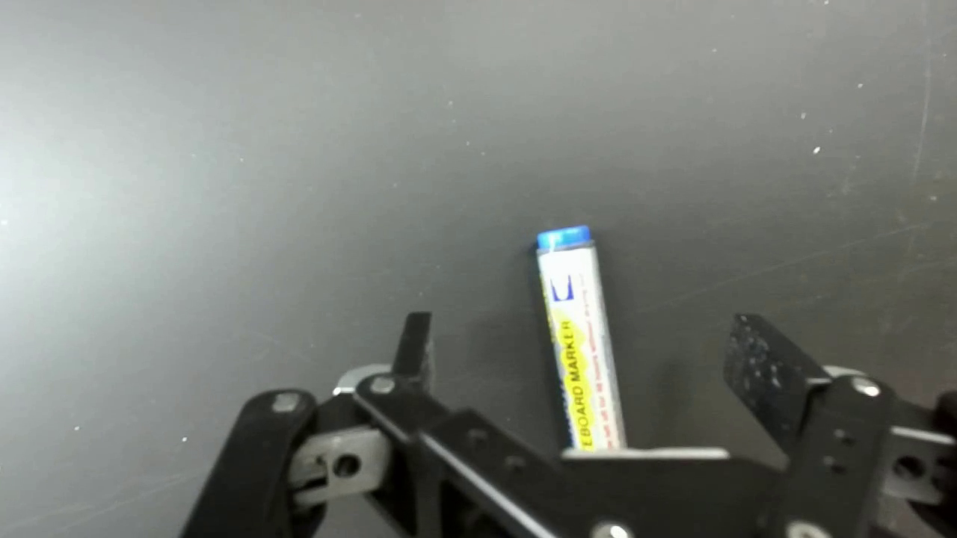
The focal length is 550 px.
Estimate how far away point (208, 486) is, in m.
0.09
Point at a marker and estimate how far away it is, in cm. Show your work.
Position in the image: (566, 245)
Edge pixels: (553, 344), (609, 335)
Size in pixels = sqrt((609 - 553)**2 + (344 - 335)**2) = 57 px
Physical size ~ 1.8 cm
Distance = focal length * physical size / size in pixels = 550 * 1.8 / 57 = 17.4 cm
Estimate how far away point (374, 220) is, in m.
0.18
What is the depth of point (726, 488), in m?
0.09
